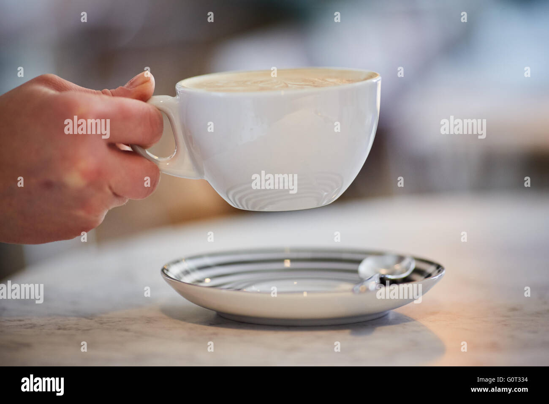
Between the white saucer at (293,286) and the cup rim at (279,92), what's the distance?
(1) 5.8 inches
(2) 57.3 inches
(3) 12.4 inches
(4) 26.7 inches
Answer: 1
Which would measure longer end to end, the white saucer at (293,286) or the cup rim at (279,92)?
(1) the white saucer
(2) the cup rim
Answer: 1
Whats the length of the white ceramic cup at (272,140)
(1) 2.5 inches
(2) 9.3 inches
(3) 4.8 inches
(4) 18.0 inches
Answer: 3
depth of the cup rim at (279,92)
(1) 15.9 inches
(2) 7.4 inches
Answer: 1
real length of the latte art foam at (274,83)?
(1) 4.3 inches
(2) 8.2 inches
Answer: 1
